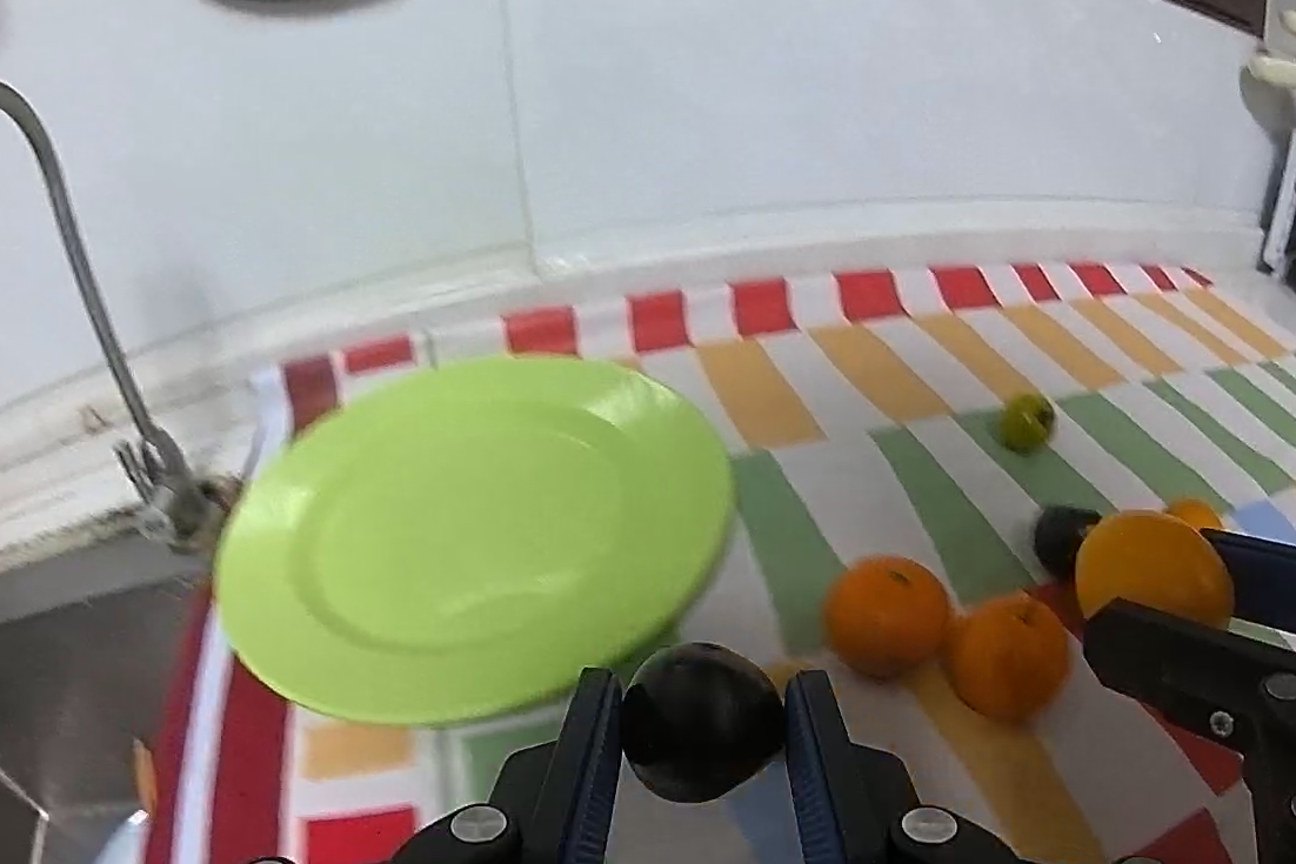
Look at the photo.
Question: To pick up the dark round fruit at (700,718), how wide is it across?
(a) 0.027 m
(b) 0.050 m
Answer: (a) 0.027 m

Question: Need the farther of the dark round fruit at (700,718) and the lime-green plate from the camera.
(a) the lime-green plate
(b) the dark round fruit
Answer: (a) the lime-green plate

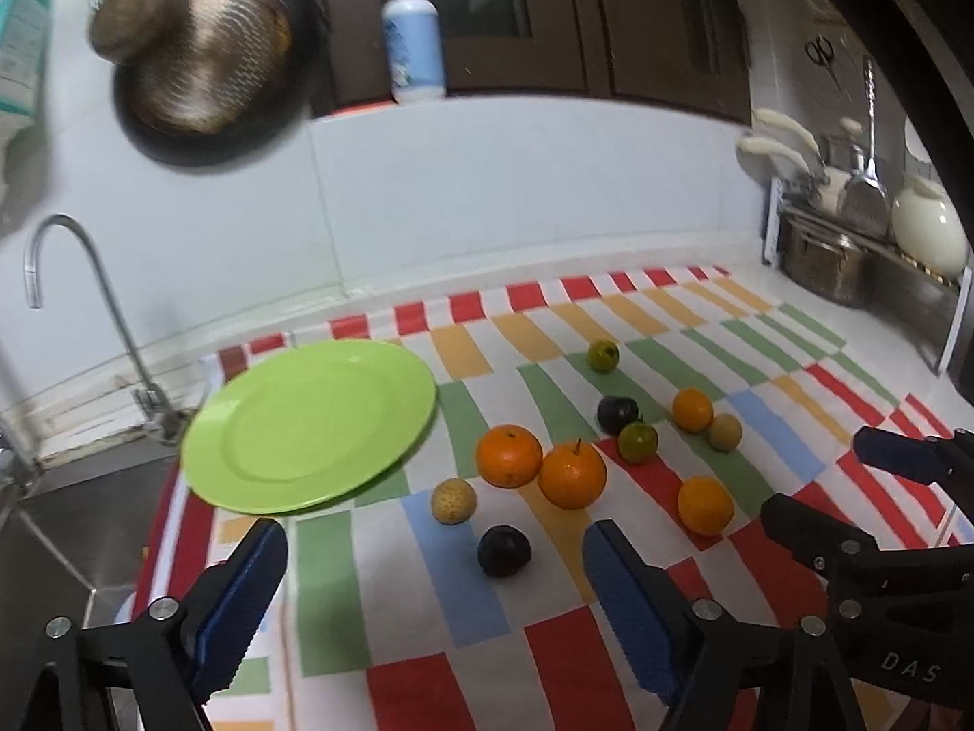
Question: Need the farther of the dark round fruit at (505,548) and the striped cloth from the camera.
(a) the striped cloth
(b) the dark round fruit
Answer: (b) the dark round fruit

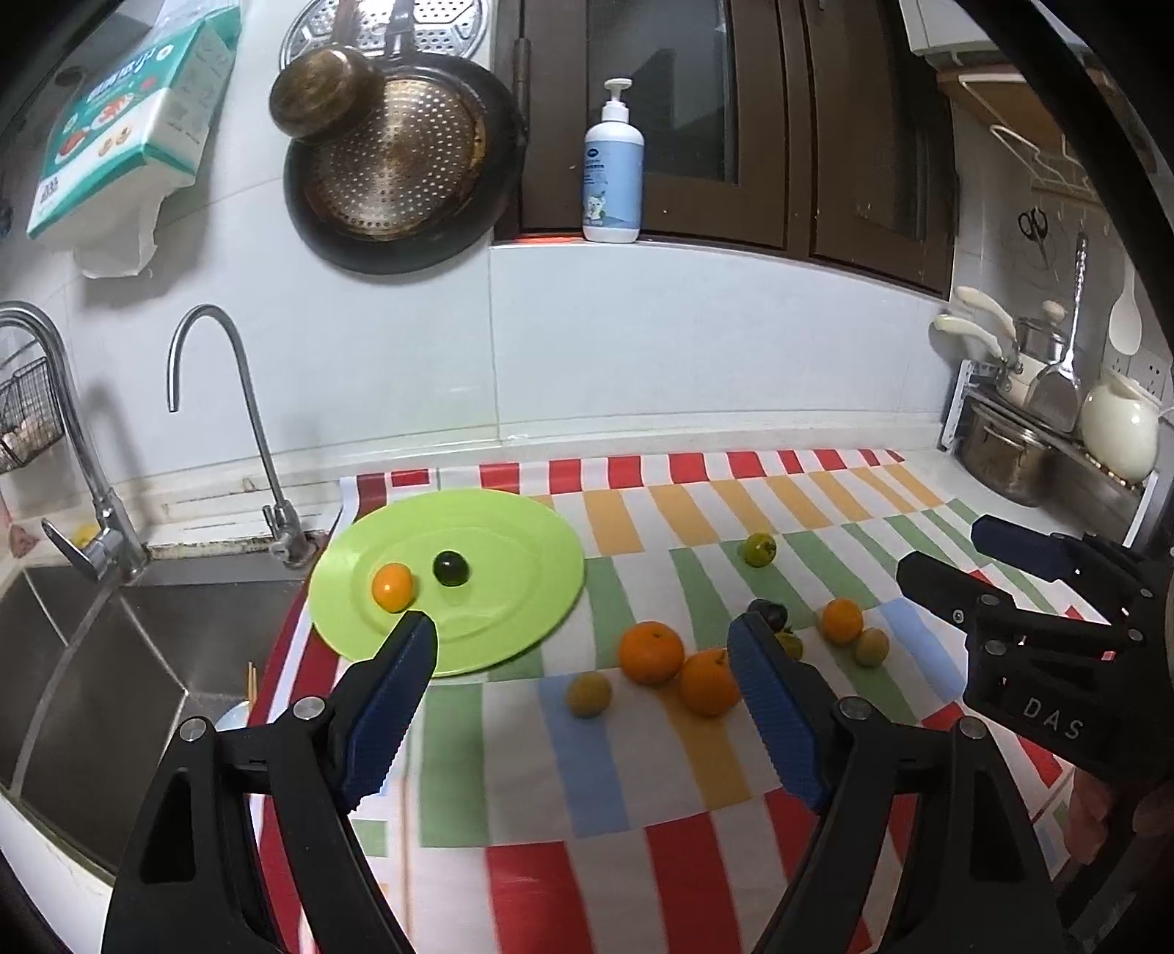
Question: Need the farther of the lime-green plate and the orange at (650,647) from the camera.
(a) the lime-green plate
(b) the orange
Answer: (a) the lime-green plate

